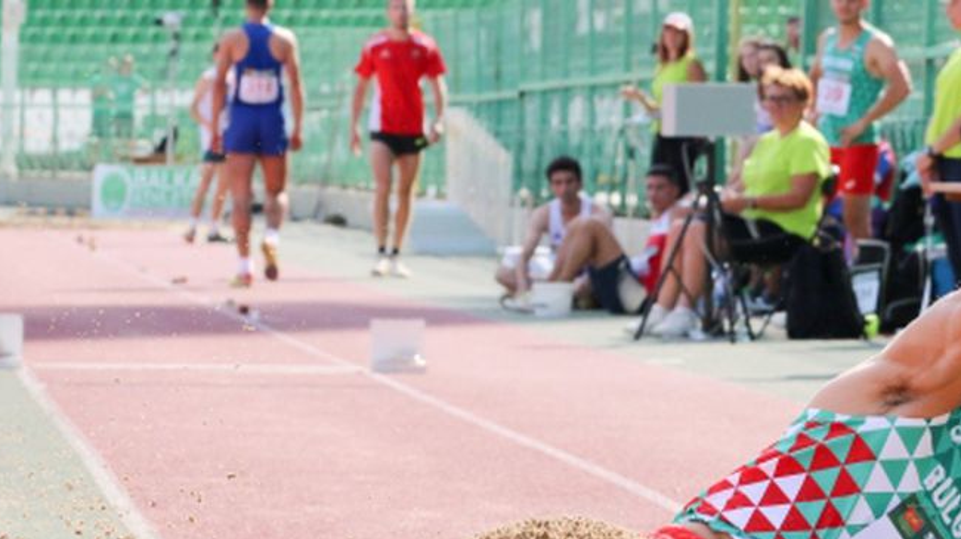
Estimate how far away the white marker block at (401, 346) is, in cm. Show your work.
Edge pixels: (369, 345), (424, 345)
Physical size ≈ 28.0 cm
Size in pixels = 424 - 369 = 55 px
Focal length ≈ 3030 px
Distance = focal length × physical size / size in pixels = 3030 × 28.0 / 55 = 1542.5 cm
